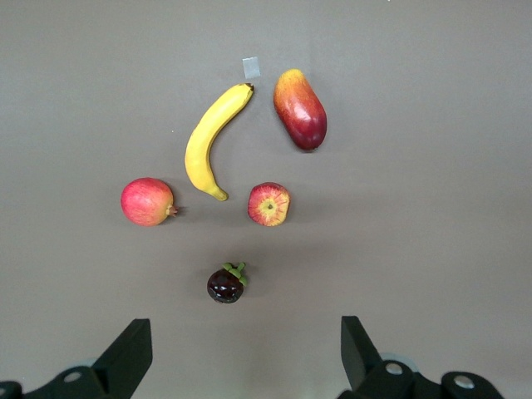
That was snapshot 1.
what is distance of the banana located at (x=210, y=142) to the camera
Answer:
500 millimetres
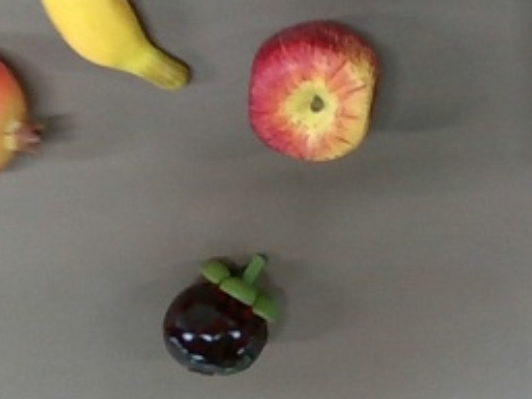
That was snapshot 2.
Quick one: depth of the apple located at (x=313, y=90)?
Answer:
390 millimetres
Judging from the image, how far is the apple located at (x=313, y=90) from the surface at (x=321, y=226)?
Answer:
124 millimetres
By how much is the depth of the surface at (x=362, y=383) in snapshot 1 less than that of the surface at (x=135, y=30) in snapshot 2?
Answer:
326 millimetres
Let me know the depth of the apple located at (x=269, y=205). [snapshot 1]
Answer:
487 millimetres
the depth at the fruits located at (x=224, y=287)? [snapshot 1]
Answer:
530 millimetres
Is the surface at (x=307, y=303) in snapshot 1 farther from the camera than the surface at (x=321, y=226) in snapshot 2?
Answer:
yes
